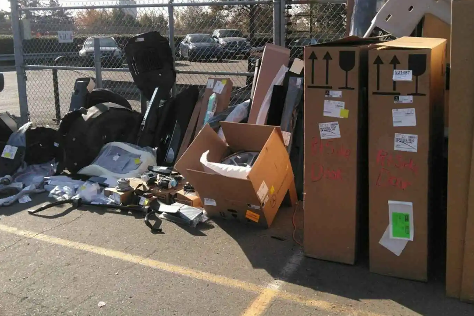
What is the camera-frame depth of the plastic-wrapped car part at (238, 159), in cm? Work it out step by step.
Edges: (223, 158), (256, 159)
True span across the view ≈ 33.0 cm
Span in pixels = √((256 - 223)² + (159 - 158)²) = 33 px
Focal length ≈ 440 px
Depth = focal length · true span / span in pixels = 440 · 33.0 / 33 = 440.0 cm
